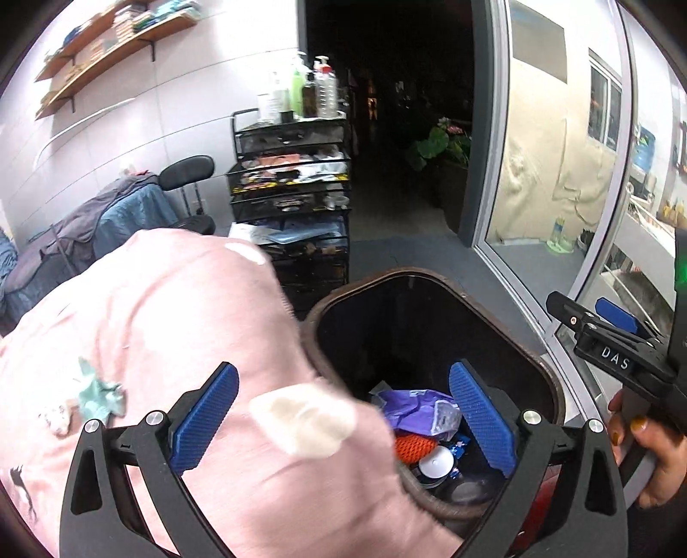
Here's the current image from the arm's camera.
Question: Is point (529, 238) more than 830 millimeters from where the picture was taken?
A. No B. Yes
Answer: B. Yes

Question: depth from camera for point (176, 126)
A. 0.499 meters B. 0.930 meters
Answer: B. 0.930 meters

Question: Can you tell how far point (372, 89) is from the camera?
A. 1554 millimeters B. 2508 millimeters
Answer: B. 2508 millimeters

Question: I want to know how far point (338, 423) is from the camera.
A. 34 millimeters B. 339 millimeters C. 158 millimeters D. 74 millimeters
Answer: C. 158 millimeters

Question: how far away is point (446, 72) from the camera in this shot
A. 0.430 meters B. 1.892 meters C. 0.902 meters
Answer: B. 1.892 meters

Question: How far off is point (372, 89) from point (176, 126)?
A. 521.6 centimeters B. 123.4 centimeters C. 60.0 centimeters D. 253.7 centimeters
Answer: D. 253.7 centimeters

